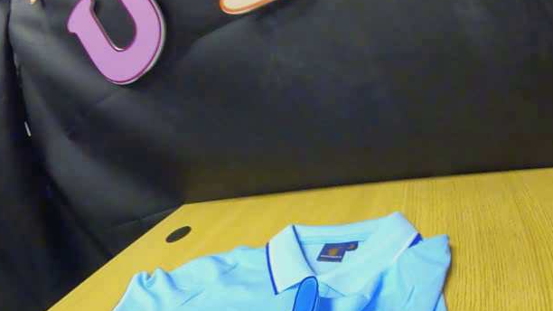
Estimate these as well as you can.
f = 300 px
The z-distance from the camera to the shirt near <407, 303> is 18.0 cm.
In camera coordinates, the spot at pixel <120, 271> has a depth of 40.3 cm.
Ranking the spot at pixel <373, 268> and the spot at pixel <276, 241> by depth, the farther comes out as the spot at pixel <276, 241>.
